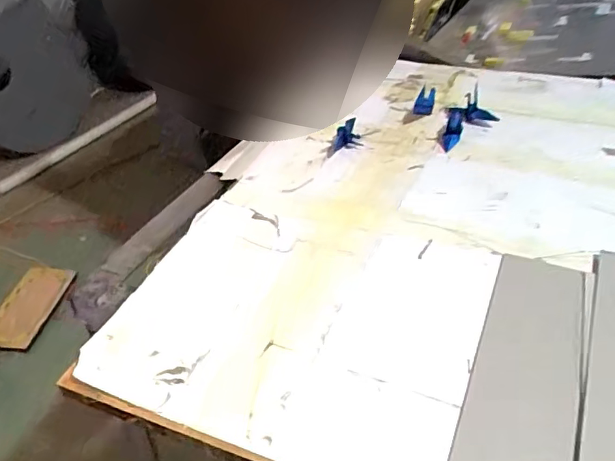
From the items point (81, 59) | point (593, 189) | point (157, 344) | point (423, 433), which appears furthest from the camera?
point (81, 59)

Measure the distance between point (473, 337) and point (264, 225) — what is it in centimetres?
23.9

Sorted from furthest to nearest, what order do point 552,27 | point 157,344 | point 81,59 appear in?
point 81,59 > point 552,27 > point 157,344

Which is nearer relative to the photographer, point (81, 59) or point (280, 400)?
point (280, 400)

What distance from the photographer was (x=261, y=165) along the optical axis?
63.5 cm

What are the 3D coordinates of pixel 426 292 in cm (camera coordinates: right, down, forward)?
(10.6, 5.5, 46.0)

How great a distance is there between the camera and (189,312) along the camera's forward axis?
17.98 inches

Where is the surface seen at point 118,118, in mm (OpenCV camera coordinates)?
(-835, -496, 2283)

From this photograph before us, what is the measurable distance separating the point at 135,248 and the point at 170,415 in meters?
0.242

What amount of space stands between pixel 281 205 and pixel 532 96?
1.443 ft

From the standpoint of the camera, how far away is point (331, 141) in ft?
2.227

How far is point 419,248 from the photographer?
20.02 inches

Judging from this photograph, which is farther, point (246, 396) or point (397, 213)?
point (397, 213)

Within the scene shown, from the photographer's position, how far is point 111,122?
2.256 meters

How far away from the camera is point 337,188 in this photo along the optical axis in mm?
601

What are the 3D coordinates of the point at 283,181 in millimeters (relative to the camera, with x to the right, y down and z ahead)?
(-29, -57, 604)

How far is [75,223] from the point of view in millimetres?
2094

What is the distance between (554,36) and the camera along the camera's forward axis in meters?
1.177

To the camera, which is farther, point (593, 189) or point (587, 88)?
point (587, 88)

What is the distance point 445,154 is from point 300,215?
208 mm

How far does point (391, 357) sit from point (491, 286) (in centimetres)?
12.8

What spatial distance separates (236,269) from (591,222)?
36.5 cm

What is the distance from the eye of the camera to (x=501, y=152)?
2.101 ft
